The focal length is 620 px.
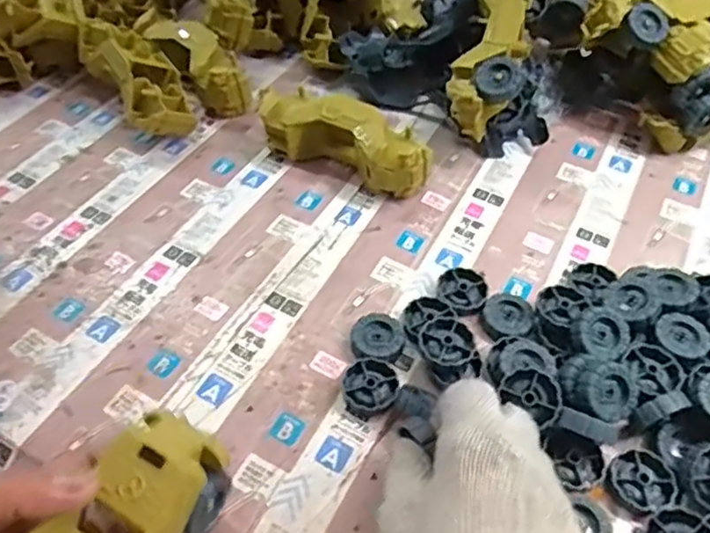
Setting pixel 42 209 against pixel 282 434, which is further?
pixel 42 209

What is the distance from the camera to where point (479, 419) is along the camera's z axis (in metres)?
0.312

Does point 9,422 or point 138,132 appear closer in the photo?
point 9,422

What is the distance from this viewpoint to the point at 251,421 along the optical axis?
0.423 m

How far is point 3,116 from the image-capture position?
67.3 cm

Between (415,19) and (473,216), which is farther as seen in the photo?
(415,19)

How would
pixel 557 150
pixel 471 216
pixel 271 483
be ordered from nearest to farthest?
pixel 271 483 < pixel 471 216 < pixel 557 150

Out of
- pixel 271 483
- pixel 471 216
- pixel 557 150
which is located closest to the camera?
pixel 271 483

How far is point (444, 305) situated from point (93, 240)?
0.999 feet

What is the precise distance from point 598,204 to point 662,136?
0.316 ft

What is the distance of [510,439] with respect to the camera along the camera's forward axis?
310 millimetres

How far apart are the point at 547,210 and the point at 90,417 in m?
0.406

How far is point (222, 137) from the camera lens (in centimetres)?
62.3

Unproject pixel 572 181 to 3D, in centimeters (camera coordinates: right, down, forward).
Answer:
(20.3, -7.9, 58.0)

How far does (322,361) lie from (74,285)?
21.5 centimetres

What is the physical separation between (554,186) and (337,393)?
0.292 meters

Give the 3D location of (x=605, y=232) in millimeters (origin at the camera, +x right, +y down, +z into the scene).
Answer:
(217, -29, 539)

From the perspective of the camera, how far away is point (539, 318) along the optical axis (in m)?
0.463

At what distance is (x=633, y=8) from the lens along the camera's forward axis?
55.1 centimetres

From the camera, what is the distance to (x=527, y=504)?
281 millimetres

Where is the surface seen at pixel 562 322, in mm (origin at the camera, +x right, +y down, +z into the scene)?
(152, 41, 457)

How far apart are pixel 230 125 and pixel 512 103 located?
0.916ft

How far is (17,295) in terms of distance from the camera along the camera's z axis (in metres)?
0.501
